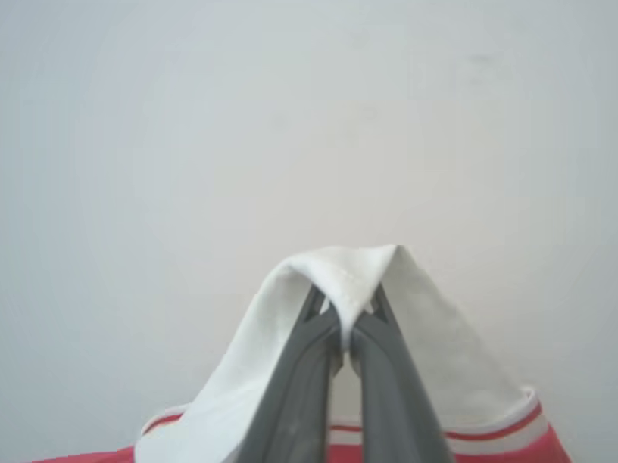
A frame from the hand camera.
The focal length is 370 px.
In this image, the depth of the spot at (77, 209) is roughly 43.4 cm.
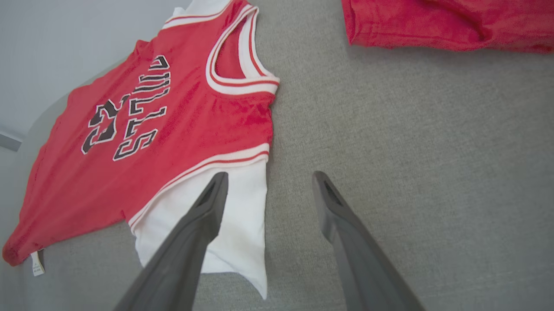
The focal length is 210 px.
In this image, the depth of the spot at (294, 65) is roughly 21.0 cm.
